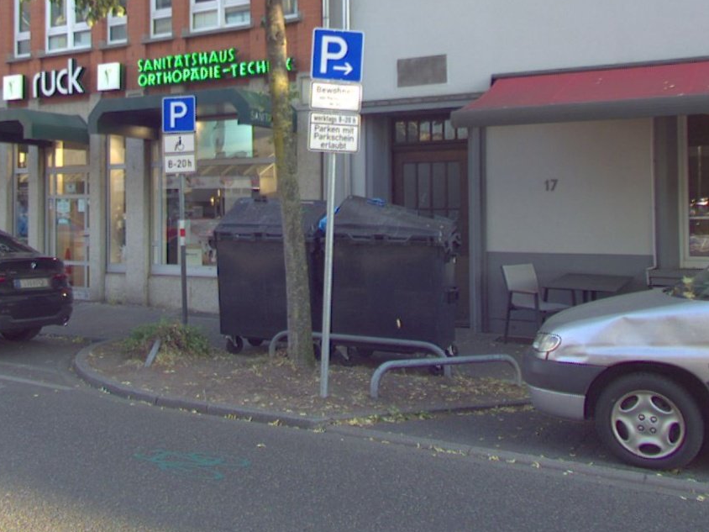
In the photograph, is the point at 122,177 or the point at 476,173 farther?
the point at 122,177

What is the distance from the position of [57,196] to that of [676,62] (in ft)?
30.6

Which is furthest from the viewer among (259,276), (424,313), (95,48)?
(95,48)

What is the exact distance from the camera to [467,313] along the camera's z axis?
10.6 metres

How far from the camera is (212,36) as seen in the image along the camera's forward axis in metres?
11.9

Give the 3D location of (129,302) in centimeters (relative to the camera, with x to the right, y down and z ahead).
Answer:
(-345, 56, 1260)

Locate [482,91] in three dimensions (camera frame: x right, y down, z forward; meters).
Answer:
(1.52, -2.06, 10.40)

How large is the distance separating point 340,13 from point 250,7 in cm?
136

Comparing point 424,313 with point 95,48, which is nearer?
point 424,313

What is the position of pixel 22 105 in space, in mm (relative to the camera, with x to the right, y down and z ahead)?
(-5637, -2613, 13419)

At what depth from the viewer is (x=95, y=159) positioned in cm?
1277

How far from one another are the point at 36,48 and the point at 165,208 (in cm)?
356

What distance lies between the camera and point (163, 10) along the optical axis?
1226 centimetres

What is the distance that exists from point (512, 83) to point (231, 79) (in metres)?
4.06

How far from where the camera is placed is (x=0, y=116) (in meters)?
11.8

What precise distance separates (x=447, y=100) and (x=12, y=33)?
795 cm

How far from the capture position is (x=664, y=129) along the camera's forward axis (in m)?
9.65

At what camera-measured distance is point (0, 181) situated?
44.7ft

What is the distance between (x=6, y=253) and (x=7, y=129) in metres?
4.42

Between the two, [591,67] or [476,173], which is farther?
[476,173]

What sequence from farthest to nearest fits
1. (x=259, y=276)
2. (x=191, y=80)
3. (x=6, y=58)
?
1. (x=6, y=58)
2. (x=191, y=80)
3. (x=259, y=276)

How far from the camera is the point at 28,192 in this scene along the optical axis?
1428cm

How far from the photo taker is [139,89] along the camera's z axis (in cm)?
1238
